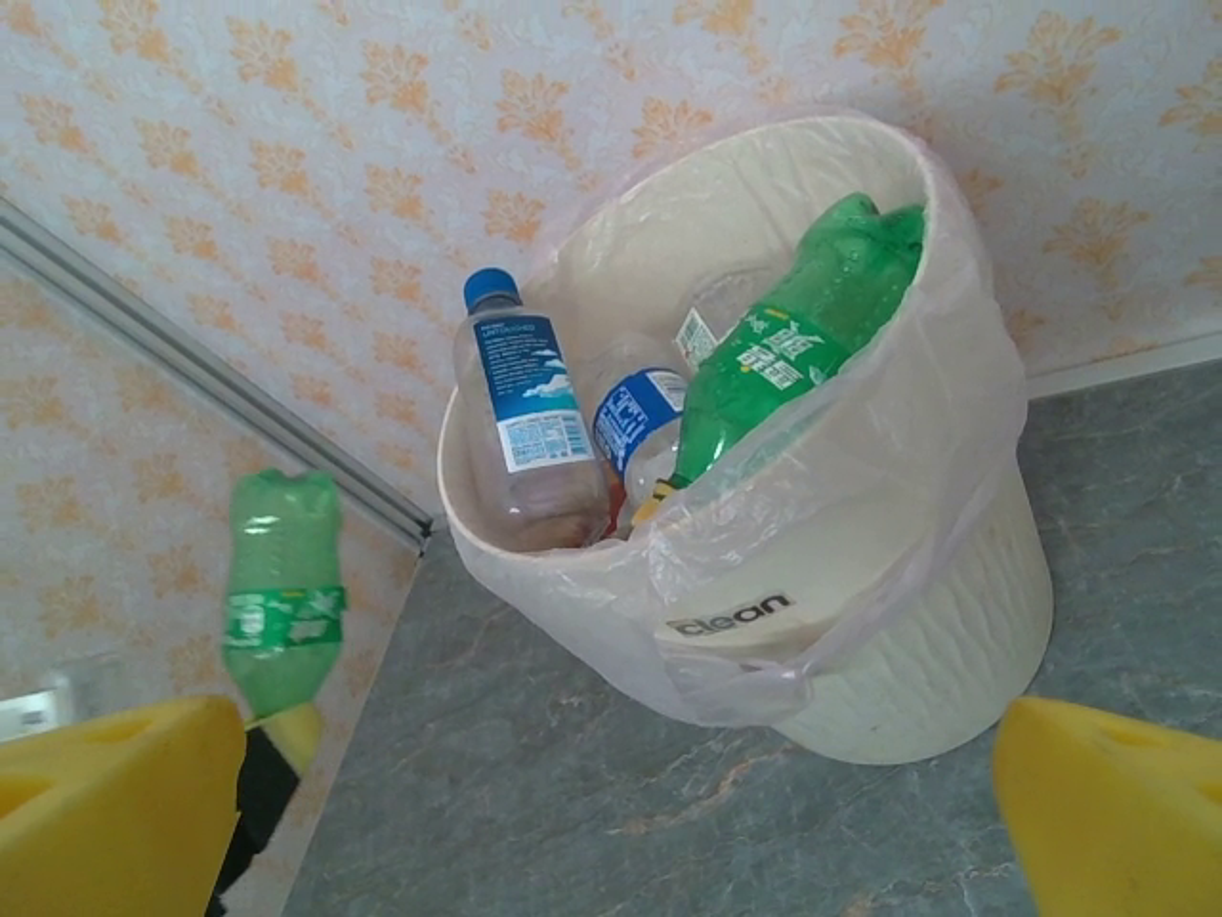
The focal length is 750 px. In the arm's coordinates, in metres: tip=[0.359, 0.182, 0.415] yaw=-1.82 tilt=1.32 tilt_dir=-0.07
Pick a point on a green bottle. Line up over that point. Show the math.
Green bottle: pixel (793, 344)
Spot straight below the gripper: below the image
Error right in the image: about 0.013 m
Error up in the image: about 0.177 m
Image right, in the arm's axes = (cos(yaw), sin(yaw)) = (cos(-1.82), sin(-1.82)) = (-0.247, -0.969)
Image up, in the arm's axes = (-sin(yaw), cos(yaw)) = (0.969, -0.247)
Move = error right * image right + error up * image up = 0.013 * (-0.247, -0.969) + 0.177 * (0.969, -0.247) = (0.168, -0.056) m
New position = tip + move = (0.359, 0.182) + (0.168, -0.056) = (0.527, 0.126) m
Distance to move = sqrt(0.168^2 + (-0.056)^2) = 0.177 m
Lined up to begin with (within 0.02 m)? 0.177 >= 0.02, so no
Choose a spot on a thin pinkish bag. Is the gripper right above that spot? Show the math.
Thin pinkish bag: pixel (764, 554)
Spot straight below the gripper: below the image
Error right in the image: about -0.017 m
Error up in the image: about 0.102 m
Image right, in the arm's axes = (cos(yaw), sin(yaw)) = (cos(-1.82), sin(-1.82)) = (-0.247, -0.969)
Image up, in the arm's axes = (-sin(yaw), cos(yaw)) = (0.969, -0.247)
Move = error right * image right + error up * image up = -0.017 * (-0.247, -0.969) + 0.102 * (0.969, -0.247) = (0.103, -0.009) m
New position = tip + move = (0.359, 0.182) + (0.103, -0.009) = (0.462, 0.173) m
Distance to move = sqrt(0.103^2 + (-0.009)^2) = 0.103 m
Lined up (within 0.02 m)? 0.103 >= 0.02, so no
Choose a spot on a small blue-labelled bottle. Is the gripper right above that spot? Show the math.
Small blue-labelled bottle: pixel (640, 423)
Spot straight below the gripper: below the image
Error right in the image: about -0.070 m
Error up in the image: about 0.212 m
Image right, in the arm's axes = (cos(yaw), sin(yaw)) = (cos(-1.82), sin(-1.82)) = (-0.247, -0.969)
Image up, in the arm's axes = (-sin(yaw), cos(yaw)) = (0.969, -0.247)
Move = error right * image right + error up * image up = -0.070 * (-0.247, -0.969) + 0.212 * (0.969, -0.247) = (0.223, 0.015) m
New position = tip + move = (0.359, 0.182) + (0.223, 0.015) = (0.582, 0.197) m
Distance to move = sqrt(0.223^2 + 0.015^2) = 0.224 m
Lined up (within 0.02 m)? 0.224 >= 0.02, so no
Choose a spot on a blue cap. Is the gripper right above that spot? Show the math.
Blue cap: pixel (491, 287)
Spot straight below the gripper: below the image
Error right in the image: about -0.130 m
Error up in the image: about 0.317 m
Image right, in the arm's axes = (cos(yaw), sin(yaw)) = (cos(-1.82), sin(-1.82)) = (-0.247, -0.969)
Image up, in the arm's axes = (-sin(yaw), cos(yaw)) = (0.969, -0.247)
Move = error right * image right + error up * image up = -0.130 * (-0.247, -0.969) + 0.317 * (0.969, -0.247) = (0.339, 0.048) m
New position = tip + move = (0.359, 0.182) + (0.339, 0.048) = (0.698, 0.230) m
Distance to move = sqrt(0.339^2 + 0.048^2) = 0.342 m
Lined up (within 0.02 m)? 0.342 >= 0.02, so no
